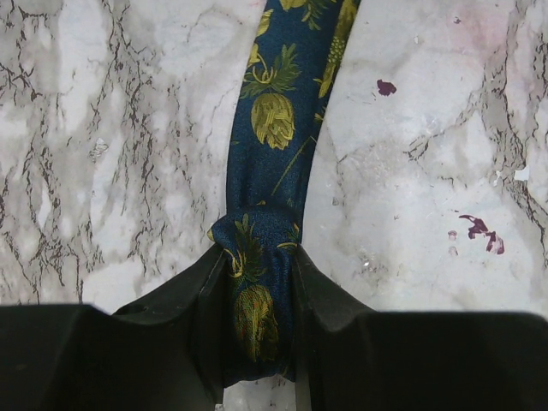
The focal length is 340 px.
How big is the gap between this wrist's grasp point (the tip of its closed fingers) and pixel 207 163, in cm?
5.0

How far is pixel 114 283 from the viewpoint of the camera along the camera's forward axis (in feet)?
0.510

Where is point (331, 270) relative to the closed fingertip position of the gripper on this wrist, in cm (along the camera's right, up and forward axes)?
(3.2, -0.9, 0.6)

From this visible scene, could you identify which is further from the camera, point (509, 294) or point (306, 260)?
point (509, 294)

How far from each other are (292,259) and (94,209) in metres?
0.102

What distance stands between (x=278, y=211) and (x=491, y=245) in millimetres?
103

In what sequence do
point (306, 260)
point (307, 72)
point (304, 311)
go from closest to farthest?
point (304, 311) < point (306, 260) < point (307, 72)

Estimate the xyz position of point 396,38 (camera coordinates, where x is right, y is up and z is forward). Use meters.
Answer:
(0.059, 0.084, 0.163)

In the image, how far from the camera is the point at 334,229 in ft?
0.513

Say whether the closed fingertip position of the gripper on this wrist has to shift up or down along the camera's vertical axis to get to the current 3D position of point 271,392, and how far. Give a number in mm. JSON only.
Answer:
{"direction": "down", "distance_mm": 64}

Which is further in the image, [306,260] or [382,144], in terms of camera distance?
[382,144]

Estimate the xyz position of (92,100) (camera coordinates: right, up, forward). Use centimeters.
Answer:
(-9.0, 5.3, 16.2)

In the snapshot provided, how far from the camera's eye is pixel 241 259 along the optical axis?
4.80 inches

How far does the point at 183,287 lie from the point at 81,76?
133 millimetres

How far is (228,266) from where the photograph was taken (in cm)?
11.8

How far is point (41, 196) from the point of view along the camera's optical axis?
0.521 ft

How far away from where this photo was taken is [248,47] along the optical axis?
0.535 feet

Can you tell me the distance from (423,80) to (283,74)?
0.069 m

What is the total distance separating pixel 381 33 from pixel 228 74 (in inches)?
3.06

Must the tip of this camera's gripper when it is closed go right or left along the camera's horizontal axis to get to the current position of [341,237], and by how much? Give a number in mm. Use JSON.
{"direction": "right", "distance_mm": 37}

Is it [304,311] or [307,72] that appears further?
[307,72]

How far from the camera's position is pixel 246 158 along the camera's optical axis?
14.6 cm

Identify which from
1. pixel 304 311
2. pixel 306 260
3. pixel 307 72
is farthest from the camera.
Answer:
pixel 307 72

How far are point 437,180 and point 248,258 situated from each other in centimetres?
9.9

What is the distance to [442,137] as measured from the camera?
15.9cm

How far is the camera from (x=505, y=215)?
156 millimetres

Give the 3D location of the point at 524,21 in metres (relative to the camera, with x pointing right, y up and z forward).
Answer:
(0.122, 0.092, 0.163)
